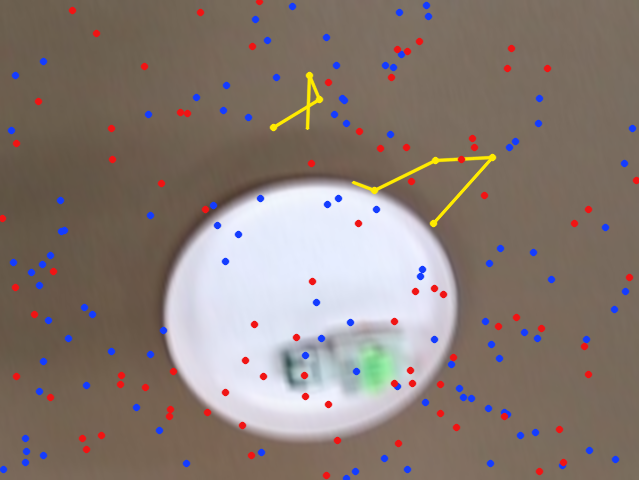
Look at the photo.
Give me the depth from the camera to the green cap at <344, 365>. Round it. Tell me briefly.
Around 22 inches.
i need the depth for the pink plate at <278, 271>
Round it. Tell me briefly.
22 inches, roughly.
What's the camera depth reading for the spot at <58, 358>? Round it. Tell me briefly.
It's 23 inches away.
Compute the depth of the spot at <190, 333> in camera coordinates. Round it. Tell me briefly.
It's 22 inches away.
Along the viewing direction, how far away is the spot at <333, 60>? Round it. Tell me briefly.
20 inches.
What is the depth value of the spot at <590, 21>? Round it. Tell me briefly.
I'd say 21 inches.
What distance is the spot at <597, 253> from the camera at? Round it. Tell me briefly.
I'd say 23 inches.
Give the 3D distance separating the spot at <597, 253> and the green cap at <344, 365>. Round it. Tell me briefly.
Around 7 inches.
